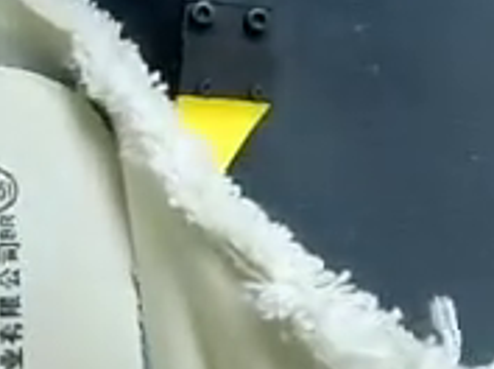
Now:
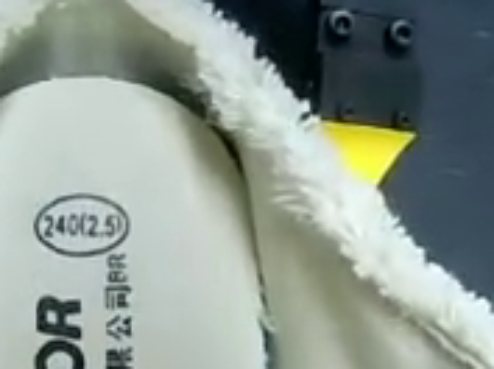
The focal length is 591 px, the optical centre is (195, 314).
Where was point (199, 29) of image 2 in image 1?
[76, 18]
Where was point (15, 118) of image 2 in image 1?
out of view
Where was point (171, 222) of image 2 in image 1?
[55, 189]
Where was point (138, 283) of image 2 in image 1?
[25, 239]
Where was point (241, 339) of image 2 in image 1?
[115, 282]
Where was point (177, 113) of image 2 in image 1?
[62, 94]
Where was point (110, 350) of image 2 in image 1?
[1, 298]
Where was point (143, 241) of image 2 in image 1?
[30, 203]
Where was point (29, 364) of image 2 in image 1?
out of view
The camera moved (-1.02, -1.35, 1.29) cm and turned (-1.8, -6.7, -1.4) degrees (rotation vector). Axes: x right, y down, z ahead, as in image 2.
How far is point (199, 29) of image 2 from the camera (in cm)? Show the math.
In image 1: (76, 18)
Lens distortion: too large to triangulate
Estimated depth ~ 9.2 cm
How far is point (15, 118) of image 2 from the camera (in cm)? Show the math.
In image 1: out of view, so can't triangulate
Estimated depth ~ 10.4 cm
